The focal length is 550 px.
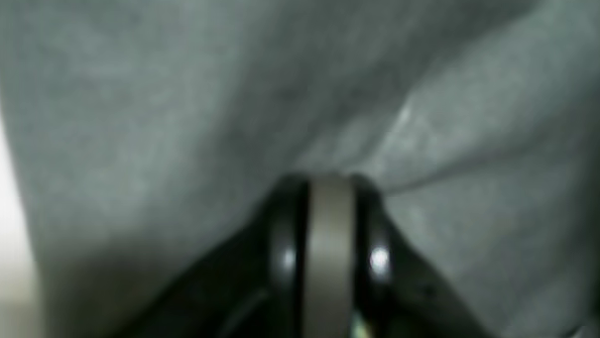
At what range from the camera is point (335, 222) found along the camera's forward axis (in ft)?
0.32

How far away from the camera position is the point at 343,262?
0.10 m

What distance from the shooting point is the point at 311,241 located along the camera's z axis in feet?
0.31

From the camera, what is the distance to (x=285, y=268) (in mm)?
94
